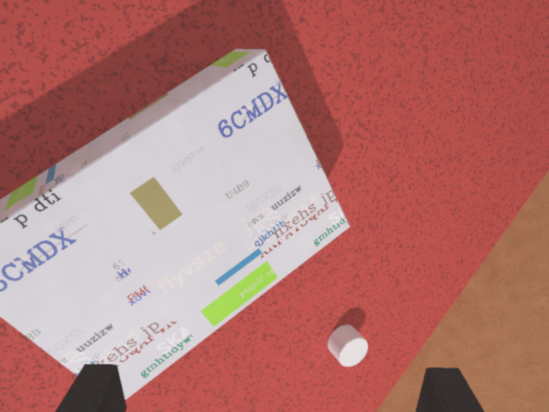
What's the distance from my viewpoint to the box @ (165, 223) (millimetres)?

217 mm

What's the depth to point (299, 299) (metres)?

0.339 m

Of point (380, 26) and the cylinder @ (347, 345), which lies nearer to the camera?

point (380, 26)

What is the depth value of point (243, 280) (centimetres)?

25.1 cm

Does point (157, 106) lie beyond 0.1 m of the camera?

yes

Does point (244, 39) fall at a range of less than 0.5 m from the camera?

yes

